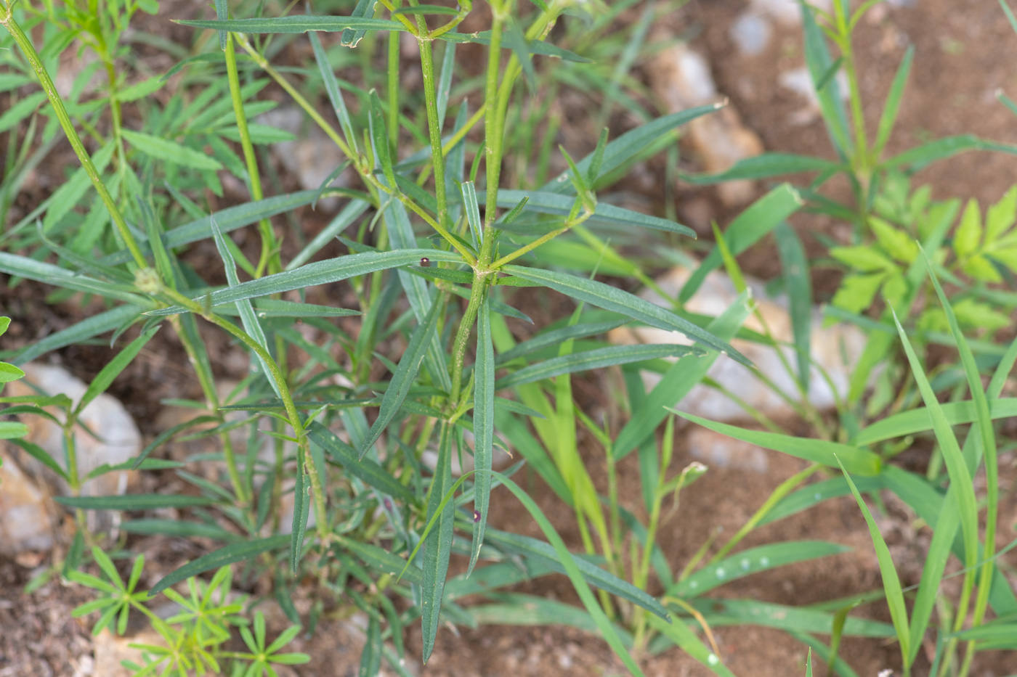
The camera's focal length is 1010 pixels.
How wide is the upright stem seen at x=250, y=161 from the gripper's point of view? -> 0.3 cm.
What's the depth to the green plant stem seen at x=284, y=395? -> 28.3 cm.
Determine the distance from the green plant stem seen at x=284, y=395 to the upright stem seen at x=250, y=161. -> 9.2 cm.
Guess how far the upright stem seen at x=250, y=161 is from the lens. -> 33.3 cm.
